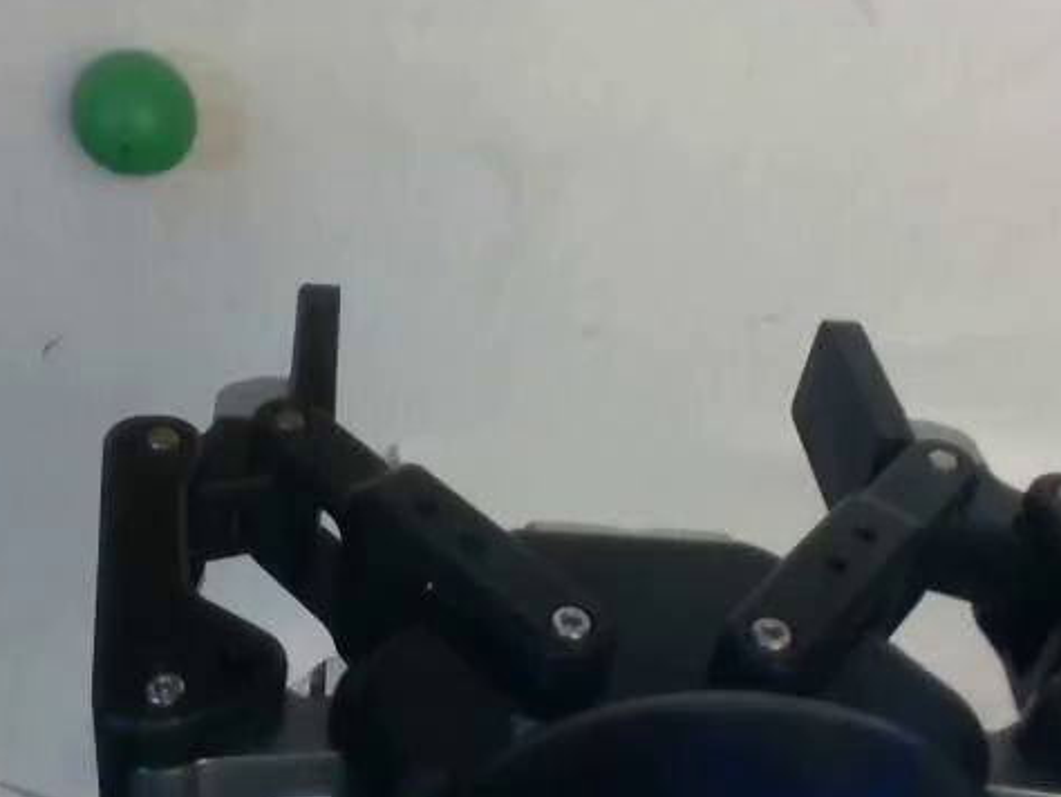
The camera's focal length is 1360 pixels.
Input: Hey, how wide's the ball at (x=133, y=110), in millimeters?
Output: I'd put it at 44 millimeters.
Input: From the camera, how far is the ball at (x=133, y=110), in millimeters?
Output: Looks like 471 millimeters.
